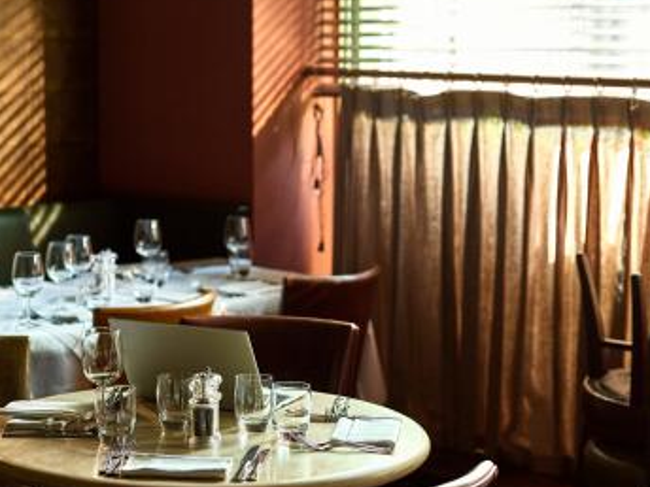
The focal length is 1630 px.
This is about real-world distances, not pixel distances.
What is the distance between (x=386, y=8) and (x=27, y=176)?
1.63 metres

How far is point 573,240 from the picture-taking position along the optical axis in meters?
5.47

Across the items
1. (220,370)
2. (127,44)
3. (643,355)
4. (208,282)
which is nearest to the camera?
(220,370)

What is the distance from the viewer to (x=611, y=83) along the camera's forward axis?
208 inches

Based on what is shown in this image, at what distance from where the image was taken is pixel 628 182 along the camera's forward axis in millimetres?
5293

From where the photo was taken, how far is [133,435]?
332 cm

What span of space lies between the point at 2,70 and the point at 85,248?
56.6 inches

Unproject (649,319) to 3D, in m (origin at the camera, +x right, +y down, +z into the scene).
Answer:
(1.05, 0.25, 5.35)

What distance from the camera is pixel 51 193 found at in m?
6.64

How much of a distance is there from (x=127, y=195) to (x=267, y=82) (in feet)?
3.05

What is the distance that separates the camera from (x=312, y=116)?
20.6ft

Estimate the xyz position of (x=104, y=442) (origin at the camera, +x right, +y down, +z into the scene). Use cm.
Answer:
(-44, 40, 326)

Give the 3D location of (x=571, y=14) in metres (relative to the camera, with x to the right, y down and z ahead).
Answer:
(0.82, -0.76, 5.47)

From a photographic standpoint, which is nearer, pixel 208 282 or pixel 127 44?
pixel 208 282

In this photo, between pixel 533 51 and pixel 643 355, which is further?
pixel 533 51

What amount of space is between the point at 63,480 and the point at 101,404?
248 millimetres

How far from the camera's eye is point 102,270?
516cm

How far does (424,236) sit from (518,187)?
42 cm

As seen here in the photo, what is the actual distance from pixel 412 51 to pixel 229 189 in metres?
0.89

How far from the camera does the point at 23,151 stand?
6492mm

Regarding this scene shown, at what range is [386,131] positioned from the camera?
19.3 feet

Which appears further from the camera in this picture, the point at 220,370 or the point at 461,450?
the point at 461,450

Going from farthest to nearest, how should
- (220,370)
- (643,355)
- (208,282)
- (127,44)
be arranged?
1. (127,44)
2. (208,282)
3. (643,355)
4. (220,370)
